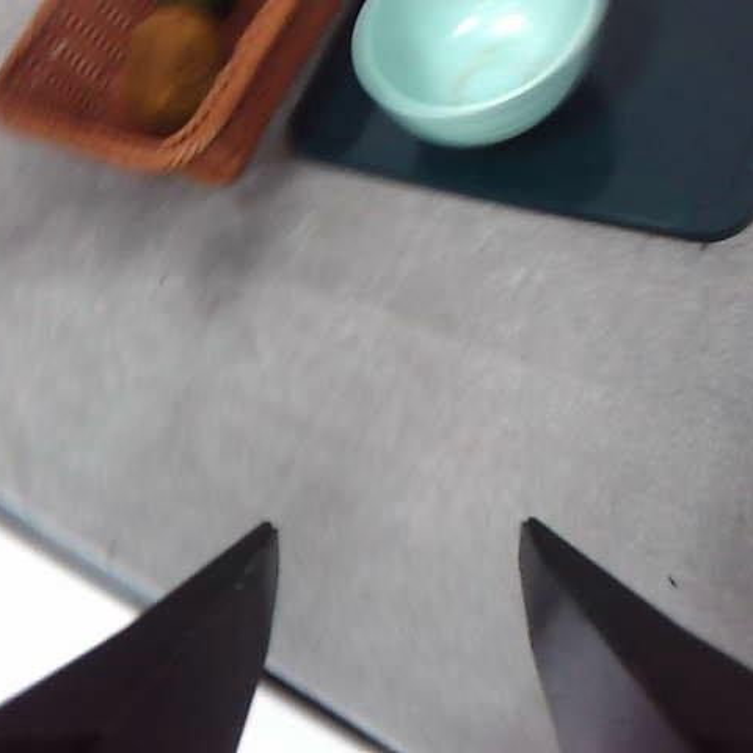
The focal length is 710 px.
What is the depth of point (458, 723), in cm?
28.7
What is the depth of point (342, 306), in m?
0.378
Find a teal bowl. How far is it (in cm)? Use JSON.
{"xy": [465, 71], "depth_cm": 40.1}
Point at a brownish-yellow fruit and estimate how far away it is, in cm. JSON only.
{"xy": [179, 50], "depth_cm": 44.3}
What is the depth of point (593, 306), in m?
0.331
